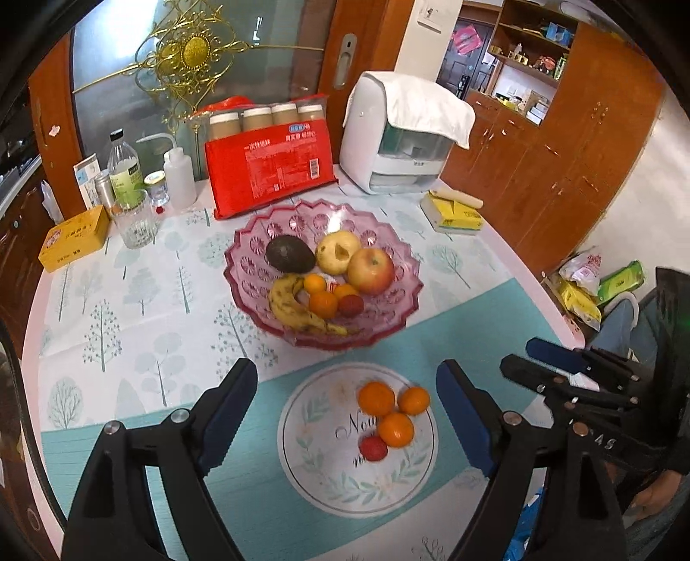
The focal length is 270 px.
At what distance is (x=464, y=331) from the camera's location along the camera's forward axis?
1.374 ft

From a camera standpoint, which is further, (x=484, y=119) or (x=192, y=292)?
(x=484, y=119)

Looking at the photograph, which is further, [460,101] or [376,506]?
[460,101]

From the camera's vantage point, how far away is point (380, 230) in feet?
1.438

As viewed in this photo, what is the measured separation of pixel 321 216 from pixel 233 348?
262 mm

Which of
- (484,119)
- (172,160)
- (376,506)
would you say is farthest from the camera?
(484,119)

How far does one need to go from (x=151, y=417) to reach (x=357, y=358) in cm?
29.3

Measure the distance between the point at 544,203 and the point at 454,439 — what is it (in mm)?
1851

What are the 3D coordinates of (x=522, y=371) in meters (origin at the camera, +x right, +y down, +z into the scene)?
(0.118, 0.052, 0.141)

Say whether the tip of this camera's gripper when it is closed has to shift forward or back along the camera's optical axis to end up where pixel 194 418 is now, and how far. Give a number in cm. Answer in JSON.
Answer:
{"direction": "back", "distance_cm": 6.0}

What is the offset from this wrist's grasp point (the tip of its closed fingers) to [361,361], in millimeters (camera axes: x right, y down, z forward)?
(25, 60, 223)

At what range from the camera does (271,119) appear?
0.424 metres

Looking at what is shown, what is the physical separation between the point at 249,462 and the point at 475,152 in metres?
2.374

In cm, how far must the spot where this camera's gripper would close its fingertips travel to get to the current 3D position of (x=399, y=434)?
19.7

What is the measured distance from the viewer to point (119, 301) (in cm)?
31.8

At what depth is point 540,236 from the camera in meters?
1.494

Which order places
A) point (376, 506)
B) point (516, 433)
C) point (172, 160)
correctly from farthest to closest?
point (172, 160) > point (376, 506) > point (516, 433)

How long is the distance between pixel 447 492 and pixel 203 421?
33.9 cm

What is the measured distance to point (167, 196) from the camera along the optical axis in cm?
46.8

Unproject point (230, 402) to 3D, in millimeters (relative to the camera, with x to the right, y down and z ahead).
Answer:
(-41, 40, 85)

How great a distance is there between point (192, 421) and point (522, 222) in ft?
7.065

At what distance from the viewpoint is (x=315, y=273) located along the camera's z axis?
15.39 inches

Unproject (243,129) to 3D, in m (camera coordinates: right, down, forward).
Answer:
(-0.186, -0.304, 0.403)

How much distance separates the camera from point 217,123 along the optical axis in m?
0.357

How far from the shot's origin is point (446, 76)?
2093mm

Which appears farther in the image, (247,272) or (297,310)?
(247,272)

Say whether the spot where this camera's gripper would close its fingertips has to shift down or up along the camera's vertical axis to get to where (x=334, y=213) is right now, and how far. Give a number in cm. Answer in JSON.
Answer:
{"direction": "up", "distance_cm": 17.3}
